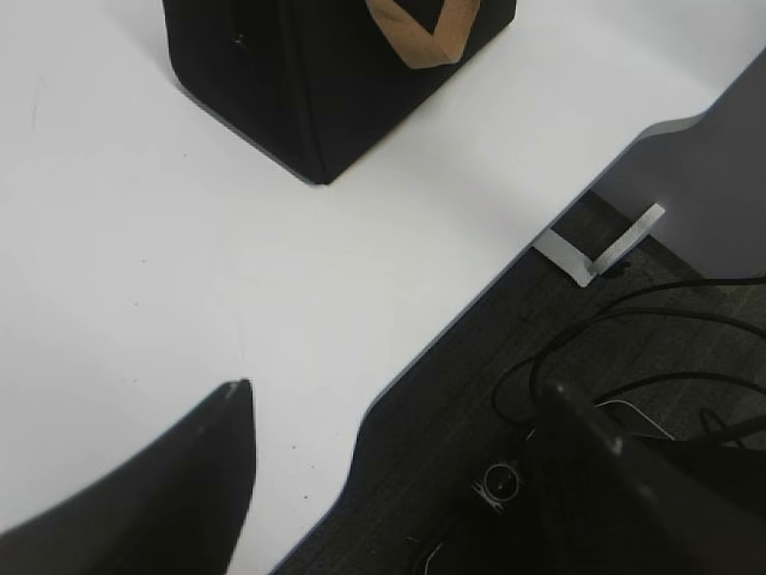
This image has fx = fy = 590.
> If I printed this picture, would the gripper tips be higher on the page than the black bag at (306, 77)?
No.
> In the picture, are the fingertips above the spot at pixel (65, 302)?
No.
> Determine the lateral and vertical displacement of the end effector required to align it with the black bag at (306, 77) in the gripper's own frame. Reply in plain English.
The in-plane displacement from the gripper axis to the black bag at (306, 77) amounts to 4.5 cm to the left and 5.4 cm up.
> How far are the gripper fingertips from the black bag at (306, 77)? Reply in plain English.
The distance from the fingertips to the black bag at (306, 77) is 24.3 cm.
